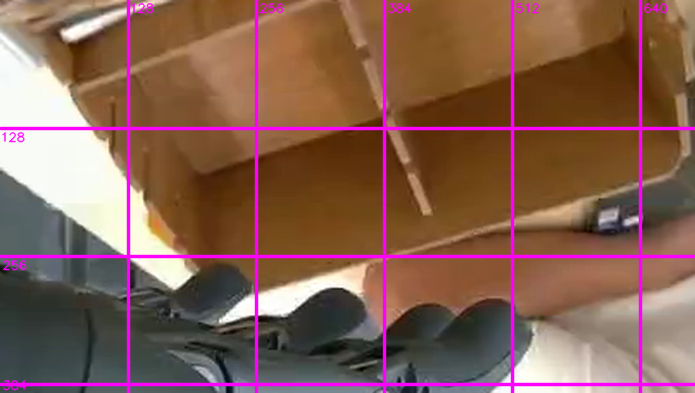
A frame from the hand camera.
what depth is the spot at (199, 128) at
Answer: 314 millimetres.
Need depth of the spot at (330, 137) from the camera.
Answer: 324 millimetres.
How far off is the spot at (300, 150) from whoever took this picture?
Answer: 325 millimetres.
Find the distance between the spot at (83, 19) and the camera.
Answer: 235 millimetres.
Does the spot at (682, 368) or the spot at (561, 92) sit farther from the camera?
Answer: The spot at (682, 368).
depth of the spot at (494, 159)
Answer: 299 millimetres.
